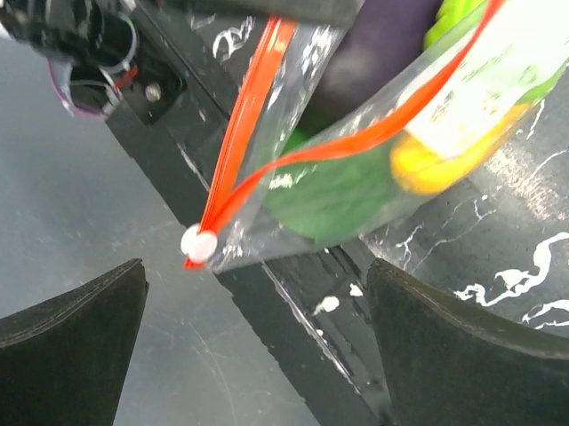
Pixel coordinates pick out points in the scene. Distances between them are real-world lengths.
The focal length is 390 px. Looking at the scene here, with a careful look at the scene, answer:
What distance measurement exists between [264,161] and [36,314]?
0.119m

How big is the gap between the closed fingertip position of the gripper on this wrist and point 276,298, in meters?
0.255

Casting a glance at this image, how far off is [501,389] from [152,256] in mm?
427

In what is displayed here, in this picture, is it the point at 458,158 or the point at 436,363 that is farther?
the point at 458,158

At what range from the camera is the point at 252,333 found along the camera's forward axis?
0.407 meters

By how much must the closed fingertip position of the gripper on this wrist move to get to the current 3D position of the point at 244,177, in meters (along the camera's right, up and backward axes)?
(-0.008, 0.037, -0.032)

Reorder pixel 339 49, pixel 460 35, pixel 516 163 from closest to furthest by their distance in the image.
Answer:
pixel 460 35 → pixel 339 49 → pixel 516 163

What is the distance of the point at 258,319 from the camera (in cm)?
40.4

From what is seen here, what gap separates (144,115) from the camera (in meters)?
0.440

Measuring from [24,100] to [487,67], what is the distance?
0.573m

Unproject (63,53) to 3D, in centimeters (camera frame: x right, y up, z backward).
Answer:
(-21.1, 15.2, -35.3)

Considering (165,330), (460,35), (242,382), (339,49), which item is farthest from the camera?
(165,330)

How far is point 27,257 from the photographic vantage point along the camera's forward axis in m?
0.522

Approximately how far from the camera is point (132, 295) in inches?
5.06

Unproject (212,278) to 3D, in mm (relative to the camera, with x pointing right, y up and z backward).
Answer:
(-79, -72, -420)

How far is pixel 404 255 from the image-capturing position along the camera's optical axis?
35.4 cm

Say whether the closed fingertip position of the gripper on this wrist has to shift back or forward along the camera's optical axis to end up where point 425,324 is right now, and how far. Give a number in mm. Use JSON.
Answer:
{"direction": "back", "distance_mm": 50}

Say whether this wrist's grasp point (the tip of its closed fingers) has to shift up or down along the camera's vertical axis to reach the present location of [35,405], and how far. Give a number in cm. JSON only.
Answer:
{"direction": "down", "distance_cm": 1.8}

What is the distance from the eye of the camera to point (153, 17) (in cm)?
43.8

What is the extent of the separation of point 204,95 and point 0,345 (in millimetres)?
390

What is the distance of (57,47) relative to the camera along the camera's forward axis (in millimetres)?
342

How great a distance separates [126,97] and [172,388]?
350mm

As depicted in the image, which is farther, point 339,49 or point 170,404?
point 170,404

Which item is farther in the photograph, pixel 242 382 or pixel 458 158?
pixel 242 382

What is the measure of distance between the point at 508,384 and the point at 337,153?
0.118m

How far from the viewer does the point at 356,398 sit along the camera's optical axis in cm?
37.2

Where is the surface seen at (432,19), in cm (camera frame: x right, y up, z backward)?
(7.1, 9.4, -19.1)
